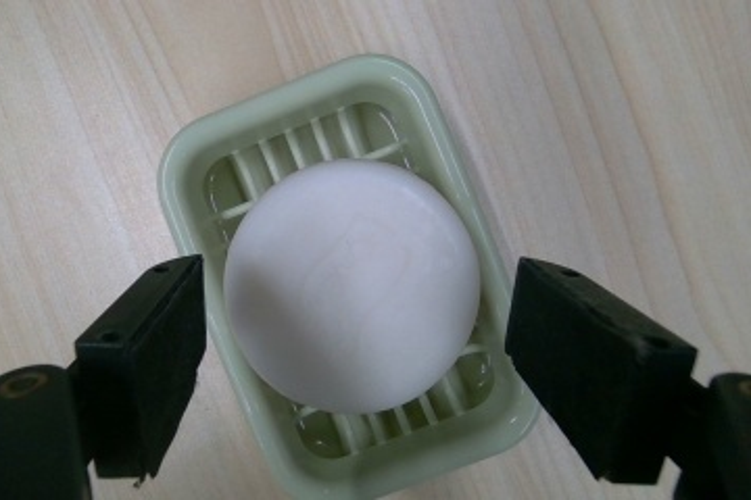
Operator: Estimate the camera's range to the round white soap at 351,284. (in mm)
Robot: Approximately 110 mm.
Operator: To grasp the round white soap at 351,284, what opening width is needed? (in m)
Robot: Approximately 0.063 m.
